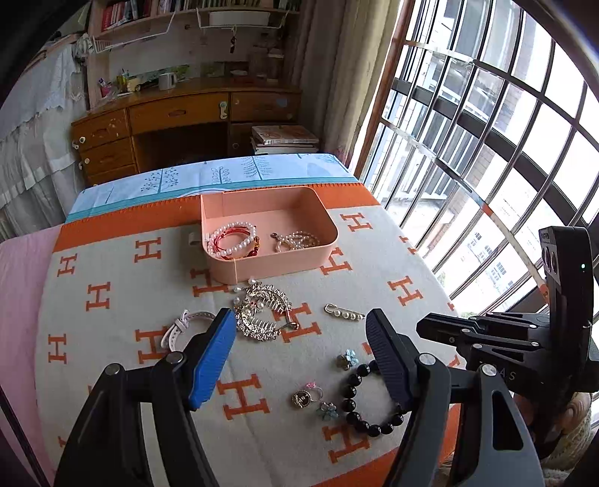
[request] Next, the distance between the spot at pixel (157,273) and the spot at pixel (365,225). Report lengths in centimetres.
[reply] Roughly 34.3 cm in a straight line.
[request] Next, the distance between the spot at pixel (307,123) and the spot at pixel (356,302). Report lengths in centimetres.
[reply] Roughly 98.6 cm in a straight line.
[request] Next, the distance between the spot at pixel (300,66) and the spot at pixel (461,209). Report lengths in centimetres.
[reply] Roughly 102.8 cm in a straight line.
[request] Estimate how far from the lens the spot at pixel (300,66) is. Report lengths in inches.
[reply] 35.8 in from the camera.
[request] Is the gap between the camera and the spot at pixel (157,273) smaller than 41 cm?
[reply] Yes
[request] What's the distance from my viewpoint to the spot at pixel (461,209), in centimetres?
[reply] I'd estimate 60.0 cm.
